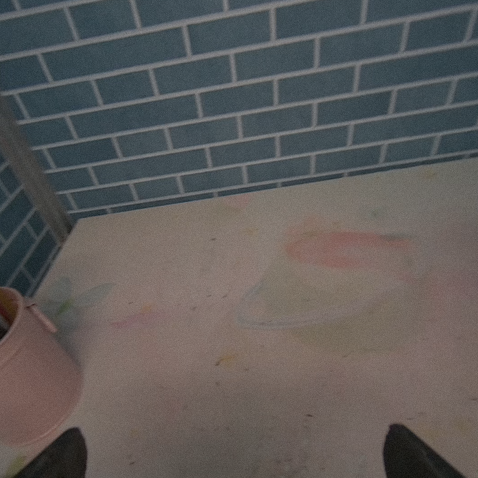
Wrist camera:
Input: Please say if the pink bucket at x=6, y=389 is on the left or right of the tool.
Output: left
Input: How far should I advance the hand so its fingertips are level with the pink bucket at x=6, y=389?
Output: 11.9 cm
